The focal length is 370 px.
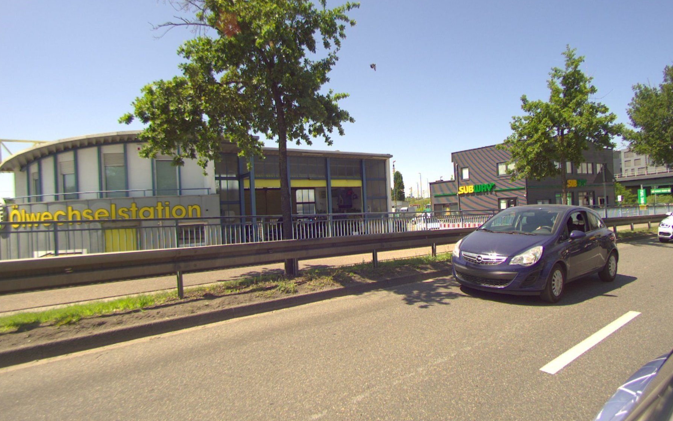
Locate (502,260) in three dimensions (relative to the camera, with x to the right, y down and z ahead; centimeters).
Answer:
(253, 74, 569)

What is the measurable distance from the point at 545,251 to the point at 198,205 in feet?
50.4

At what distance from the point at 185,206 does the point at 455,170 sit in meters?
27.7

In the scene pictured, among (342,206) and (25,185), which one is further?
(342,206)

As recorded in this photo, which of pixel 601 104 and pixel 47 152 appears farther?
pixel 47 152

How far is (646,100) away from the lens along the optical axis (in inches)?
792

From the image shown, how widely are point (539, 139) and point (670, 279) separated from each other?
7.67m

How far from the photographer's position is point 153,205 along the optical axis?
1672cm

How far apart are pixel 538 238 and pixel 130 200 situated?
16.3m

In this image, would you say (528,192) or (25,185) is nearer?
(25,185)

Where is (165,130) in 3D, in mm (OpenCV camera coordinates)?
(-2794, -1260, 6021)

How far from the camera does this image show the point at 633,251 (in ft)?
36.7

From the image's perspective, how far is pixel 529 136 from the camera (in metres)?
14.7

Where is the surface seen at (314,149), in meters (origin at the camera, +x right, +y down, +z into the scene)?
(-1.39, -3.82, 24.09)

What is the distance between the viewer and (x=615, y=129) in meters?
13.9

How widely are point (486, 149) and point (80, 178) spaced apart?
31220 millimetres

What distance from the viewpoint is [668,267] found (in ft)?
27.8

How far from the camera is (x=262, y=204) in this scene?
33.5 meters

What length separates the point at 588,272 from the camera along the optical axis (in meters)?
6.54

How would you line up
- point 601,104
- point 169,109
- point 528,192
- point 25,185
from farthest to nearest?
1. point 528,192
2. point 25,185
3. point 601,104
4. point 169,109

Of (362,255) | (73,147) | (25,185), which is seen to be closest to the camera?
(362,255)

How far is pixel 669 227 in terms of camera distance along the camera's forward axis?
1382cm

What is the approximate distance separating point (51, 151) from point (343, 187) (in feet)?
65.1
